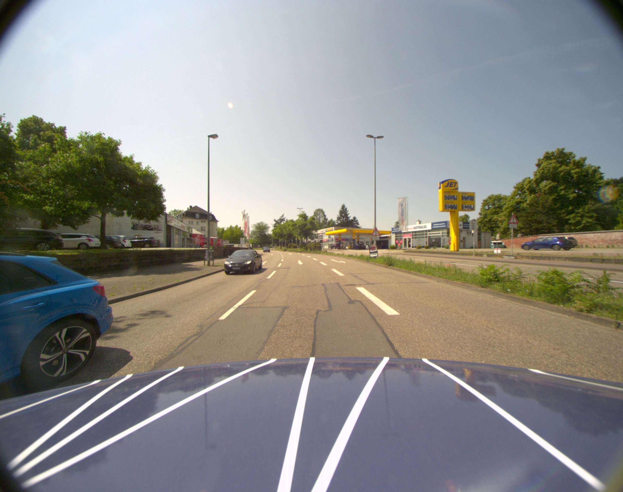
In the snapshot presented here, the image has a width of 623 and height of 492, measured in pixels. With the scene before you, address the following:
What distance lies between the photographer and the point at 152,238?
30.1 m

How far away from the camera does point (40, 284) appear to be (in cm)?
261

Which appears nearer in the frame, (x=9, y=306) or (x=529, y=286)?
(x=9, y=306)

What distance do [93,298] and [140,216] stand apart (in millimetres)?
18590

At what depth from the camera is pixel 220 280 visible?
36.2ft

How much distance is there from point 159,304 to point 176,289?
8.55ft

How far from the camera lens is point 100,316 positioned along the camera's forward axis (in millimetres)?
3162

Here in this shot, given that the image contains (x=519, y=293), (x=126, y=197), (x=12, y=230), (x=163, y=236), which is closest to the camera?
(x=519, y=293)

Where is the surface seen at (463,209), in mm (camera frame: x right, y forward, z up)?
(16502, 24004, 4225)

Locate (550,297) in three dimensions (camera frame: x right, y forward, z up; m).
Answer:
(5.19, 4.78, -1.06)

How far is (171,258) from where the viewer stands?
58.1 feet

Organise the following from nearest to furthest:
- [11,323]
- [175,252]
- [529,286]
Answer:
[11,323], [529,286], [175,252]

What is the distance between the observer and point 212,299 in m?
7.08

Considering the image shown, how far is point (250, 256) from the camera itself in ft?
45.7

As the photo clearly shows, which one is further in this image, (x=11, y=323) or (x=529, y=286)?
(x=529, y=286)

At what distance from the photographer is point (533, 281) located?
18.2 ft

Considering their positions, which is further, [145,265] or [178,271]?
[145,265]

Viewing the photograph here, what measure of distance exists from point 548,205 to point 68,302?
54.9 metres

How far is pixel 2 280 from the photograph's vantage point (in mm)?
2318

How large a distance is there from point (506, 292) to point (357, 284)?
4721 mm

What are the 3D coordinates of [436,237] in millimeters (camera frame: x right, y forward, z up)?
(21780, 38411, 1952)

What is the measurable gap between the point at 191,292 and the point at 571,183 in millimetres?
62500

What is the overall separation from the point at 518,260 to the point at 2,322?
2327cm
